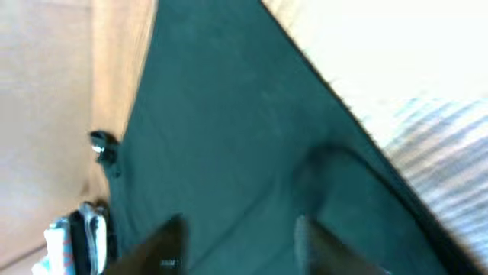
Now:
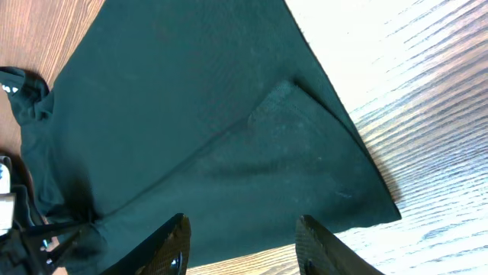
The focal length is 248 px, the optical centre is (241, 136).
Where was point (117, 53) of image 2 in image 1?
[163, 107]
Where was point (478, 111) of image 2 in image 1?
out of view
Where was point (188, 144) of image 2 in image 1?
[234, 197]
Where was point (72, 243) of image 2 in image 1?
out of view
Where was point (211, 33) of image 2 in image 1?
[239, 71]
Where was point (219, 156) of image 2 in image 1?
[267, 212]
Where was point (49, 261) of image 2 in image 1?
out of view
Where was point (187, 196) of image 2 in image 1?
[240, 257]
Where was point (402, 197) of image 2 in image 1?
out of view
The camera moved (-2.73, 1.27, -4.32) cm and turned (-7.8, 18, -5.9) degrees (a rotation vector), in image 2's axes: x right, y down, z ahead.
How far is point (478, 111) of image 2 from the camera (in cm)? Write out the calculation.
Same point in image 1: out of view, so can't triangulate
Depth ~ 14.6 cm
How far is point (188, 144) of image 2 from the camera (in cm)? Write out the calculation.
Same point in image 1: (234, 197)
Lens distortion: small
Corrected for the turn = (234, 197) rotated by (7.8, -18, 5.9) degrees = (149, 159)
Disparity in x = 149 - 188 = -39 px
Pixels from centre = 149 - 241 = -92 px
Depth = (focal length * move right - pixels from centre * move ahead) / disparity = (248 * (-2.73) - (-92) * (-4.32)) / (-39) = (-677.04 - 397.44) / (-39) = -1074.48 / (-39) = 27.6 cm
